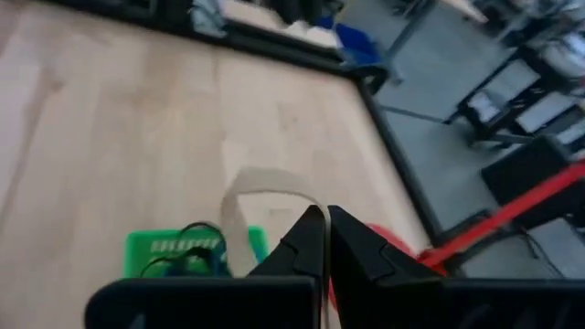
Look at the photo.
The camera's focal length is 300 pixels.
Query: how far between pixel (x=328, y=51) and pixel (x=152, y=85)
In millimeters, please.
Result: Approx. 379 mm.
Query: Find which of pixel (x=217, y=153) and pixel (x=558, y=206) lies farther from the camera.
Result: Pixel (x=558, y=206).
Query: What's the extra depth of pixel (x=152, y=85) beyond pixel (x=92, y=206) in millimeters?
Result: Approx. 114 mm.
Query: Is pixel (x=330, y=259) less than 190 mm out from the lens? Write 1 for yes and 0 for no.
Result: 1
